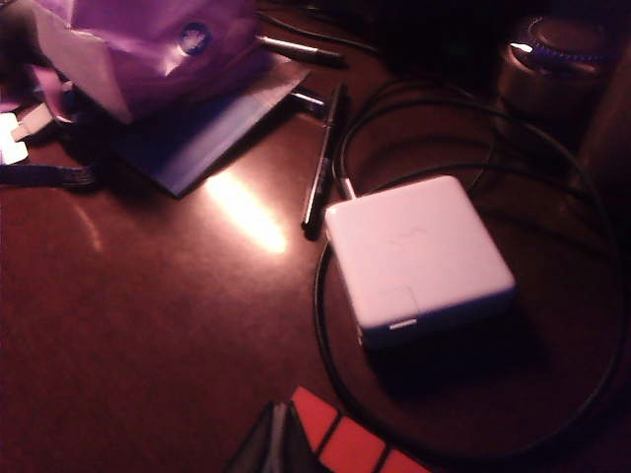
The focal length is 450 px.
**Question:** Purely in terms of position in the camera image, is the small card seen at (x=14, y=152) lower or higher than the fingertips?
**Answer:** In the camera image, the small card seen at (x=14, y=152) appears higher than the fingertips.

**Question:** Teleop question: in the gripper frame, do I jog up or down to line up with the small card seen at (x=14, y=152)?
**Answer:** Move down.

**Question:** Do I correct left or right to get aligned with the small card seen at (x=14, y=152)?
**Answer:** Should be left.

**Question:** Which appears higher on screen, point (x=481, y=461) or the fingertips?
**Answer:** In the picture, the fingertips appear higher than point (x=481, y=461).

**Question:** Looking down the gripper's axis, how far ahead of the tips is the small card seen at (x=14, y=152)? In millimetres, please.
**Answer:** 258 millimetres along the approach axis.

